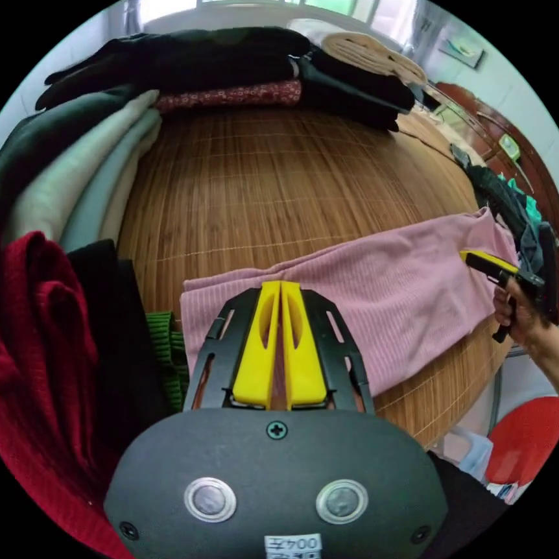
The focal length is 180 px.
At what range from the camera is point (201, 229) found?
0.26 metres

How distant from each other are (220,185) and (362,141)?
1.447ft

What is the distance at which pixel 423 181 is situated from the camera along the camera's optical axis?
0.42m

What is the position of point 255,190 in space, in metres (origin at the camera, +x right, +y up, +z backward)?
(-0.042, 0.157, -0.299)

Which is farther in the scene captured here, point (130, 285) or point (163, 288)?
point (163, 288)

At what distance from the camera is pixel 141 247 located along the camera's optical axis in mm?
241

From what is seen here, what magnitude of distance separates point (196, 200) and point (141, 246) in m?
0.12

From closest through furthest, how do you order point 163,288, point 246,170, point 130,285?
point 130,285 < point 163,288 < point 246,170

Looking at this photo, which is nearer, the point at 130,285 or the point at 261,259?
the point at 130,285

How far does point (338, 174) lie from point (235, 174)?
0.699 ft

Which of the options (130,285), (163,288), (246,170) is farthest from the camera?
(246,170)

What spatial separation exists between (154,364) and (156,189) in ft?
1.02

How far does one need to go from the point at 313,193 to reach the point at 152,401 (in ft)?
1.25

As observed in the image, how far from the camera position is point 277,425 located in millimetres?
46

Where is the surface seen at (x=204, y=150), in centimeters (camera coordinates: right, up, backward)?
(-16.0, 28.0, -32.2)

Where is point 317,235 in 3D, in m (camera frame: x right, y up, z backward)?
(0.061, 0.072, -0.286)

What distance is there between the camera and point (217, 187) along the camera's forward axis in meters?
0.29

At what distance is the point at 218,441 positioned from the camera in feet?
0.13

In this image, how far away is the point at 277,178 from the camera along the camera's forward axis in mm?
315

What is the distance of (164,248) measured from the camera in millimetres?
246

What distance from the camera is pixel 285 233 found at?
0.914 feet

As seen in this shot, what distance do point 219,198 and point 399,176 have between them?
46.8 centimetres
